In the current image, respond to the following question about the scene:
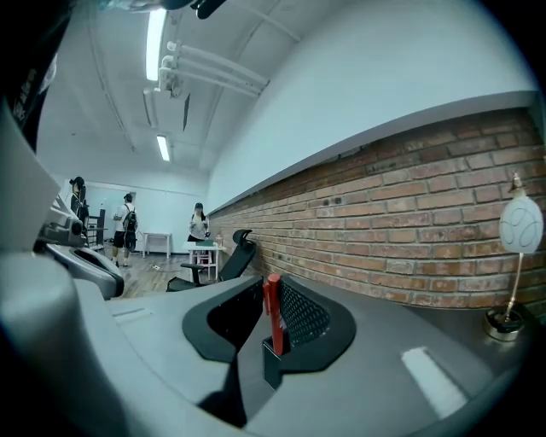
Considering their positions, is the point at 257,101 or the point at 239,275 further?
the point at 257,101

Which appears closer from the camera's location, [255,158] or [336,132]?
[336,132]

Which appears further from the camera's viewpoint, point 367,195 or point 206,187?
point 206,187

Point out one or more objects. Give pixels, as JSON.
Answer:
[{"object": "pen", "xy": [275, 317]}]

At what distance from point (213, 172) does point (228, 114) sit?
1.832m

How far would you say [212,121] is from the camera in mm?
2057

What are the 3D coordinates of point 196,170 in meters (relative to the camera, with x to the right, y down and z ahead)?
(-2.663, -1.541, 3.924)

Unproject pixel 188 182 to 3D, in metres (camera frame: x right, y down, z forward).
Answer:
(-2.856, -1.089, 3.760)

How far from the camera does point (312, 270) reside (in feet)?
2.239

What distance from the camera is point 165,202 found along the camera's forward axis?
10.967 feet

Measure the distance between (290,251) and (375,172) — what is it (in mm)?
666

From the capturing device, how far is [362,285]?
0.455m

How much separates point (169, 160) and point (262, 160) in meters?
3.758

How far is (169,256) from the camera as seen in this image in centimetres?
313.6

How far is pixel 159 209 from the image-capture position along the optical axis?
3211 mm

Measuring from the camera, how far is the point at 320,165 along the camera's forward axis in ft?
2.317

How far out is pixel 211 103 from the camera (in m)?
1.662

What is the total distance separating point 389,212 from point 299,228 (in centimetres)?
49.9
